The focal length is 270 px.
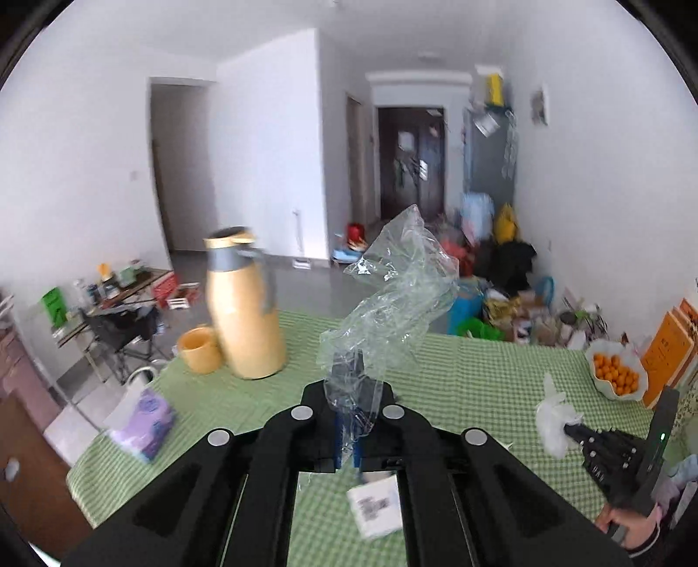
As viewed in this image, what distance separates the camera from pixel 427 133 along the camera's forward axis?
12.605 feet

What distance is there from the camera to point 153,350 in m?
1.706

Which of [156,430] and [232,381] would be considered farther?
[232,381]

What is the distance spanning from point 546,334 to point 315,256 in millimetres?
2556

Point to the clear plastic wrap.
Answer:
(392, 297)

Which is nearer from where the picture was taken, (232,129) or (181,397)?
(181,397)

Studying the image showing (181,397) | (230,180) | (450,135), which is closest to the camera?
(181,397)

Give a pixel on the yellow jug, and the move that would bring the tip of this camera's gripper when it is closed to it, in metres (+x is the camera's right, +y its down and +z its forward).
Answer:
[244,305], offset (-0.190, -0.010, 0.351)

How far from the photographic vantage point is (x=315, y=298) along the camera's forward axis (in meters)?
2.393

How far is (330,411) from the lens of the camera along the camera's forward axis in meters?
0.087

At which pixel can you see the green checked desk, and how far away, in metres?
(480, 375), 0.521 metres

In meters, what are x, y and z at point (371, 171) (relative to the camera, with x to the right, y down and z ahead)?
(0.442, -2.044, 4.203)

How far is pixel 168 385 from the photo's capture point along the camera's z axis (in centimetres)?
51.2

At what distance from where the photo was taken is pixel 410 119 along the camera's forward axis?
12.532 feet

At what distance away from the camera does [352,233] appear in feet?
10.488

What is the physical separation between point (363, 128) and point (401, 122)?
2.606ft

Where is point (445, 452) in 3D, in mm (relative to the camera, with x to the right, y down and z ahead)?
(31, 50, 69)

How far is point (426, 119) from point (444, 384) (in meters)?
4.627

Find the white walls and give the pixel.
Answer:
(87, 175)

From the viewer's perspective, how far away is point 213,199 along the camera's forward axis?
3135 mm

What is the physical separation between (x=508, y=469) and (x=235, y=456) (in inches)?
3.11
